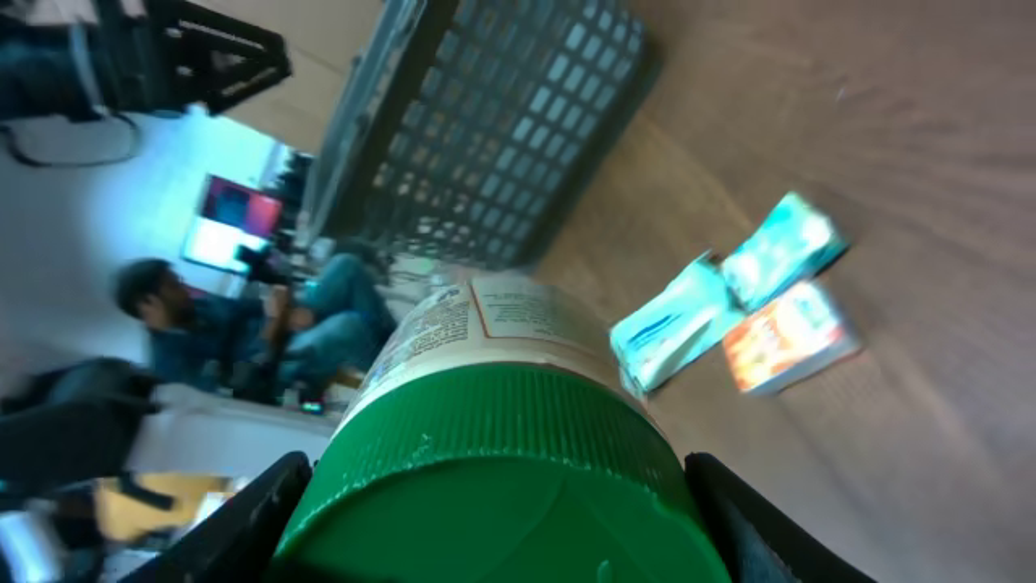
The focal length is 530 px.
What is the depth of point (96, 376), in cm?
37.2
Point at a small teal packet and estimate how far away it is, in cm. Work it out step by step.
Location: (797, 243)
Endpoints: (738, 299), (823, 214)
Size in pixels = √((823 − 738)² + (299 − 214)²) = 120 px
Actual size ≈ 7.9 cm
Depth = focal length × actual size ÷ size in pixels = 530 × 7.9 ÷ 120 = 34.9 cm
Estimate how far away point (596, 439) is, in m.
0.061
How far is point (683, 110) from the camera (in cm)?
54.0
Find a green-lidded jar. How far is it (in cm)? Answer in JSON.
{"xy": [497, 476], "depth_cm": 5.7}
